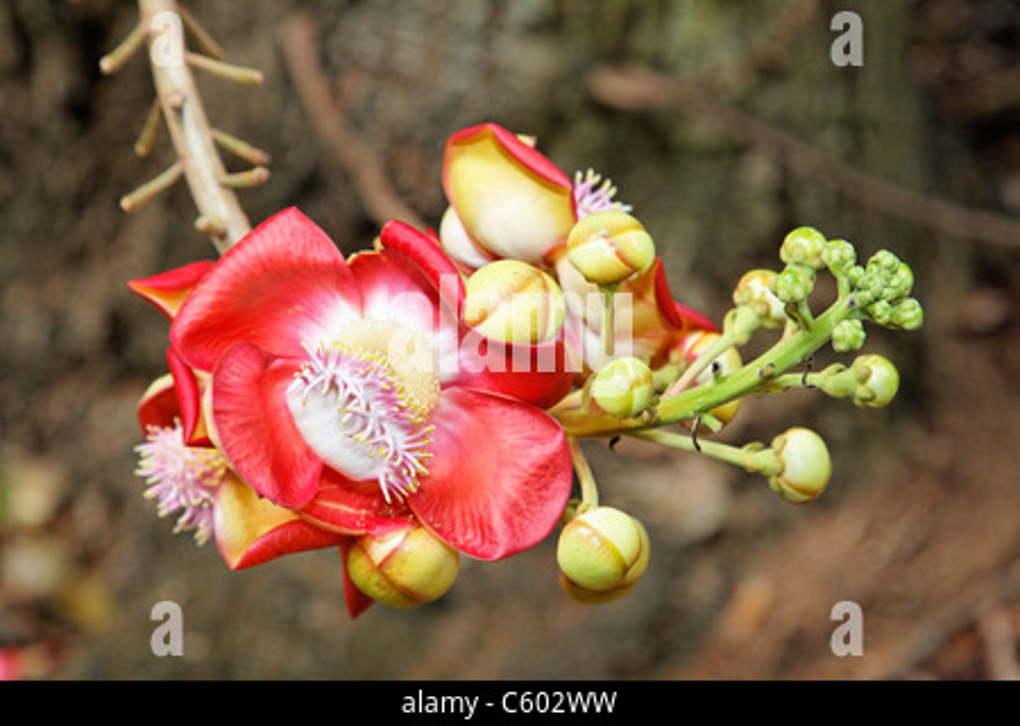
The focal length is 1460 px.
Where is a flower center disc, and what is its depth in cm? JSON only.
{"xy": [370, 404], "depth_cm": 35.1}
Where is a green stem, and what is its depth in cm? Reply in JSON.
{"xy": [724, 384], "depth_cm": 33.8}
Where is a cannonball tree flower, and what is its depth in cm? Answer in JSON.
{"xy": [375, 391], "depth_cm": 35.3}
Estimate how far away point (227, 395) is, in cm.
34.0
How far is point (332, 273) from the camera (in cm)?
36.4
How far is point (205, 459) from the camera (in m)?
0.380
